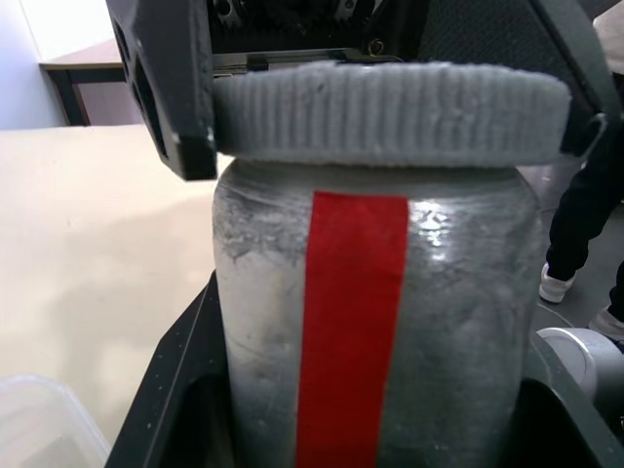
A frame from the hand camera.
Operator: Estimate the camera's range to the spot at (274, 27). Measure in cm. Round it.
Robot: It's 11 cm away.
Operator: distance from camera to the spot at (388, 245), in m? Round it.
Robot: Depth: 0.06 m.
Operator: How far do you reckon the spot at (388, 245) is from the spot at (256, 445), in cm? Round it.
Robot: Somewhere around 4 cm.
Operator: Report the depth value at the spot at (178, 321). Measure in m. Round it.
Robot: Approximately 0.07 m.
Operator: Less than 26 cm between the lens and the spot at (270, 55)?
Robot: Yes.
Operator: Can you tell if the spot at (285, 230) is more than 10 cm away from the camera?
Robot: No.
